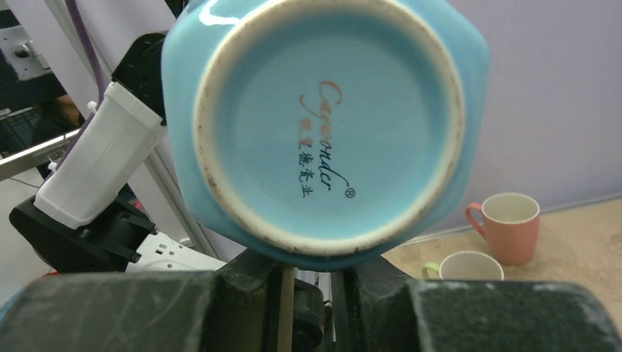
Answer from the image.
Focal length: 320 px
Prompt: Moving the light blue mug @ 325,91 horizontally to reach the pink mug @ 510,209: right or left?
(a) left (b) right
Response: (b) right

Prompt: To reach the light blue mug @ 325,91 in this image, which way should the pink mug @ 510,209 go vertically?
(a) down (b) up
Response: (b) up

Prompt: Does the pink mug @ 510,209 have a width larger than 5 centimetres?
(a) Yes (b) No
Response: (a) Yes

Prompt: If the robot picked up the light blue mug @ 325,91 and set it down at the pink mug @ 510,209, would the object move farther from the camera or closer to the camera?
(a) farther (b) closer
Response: (a) farther

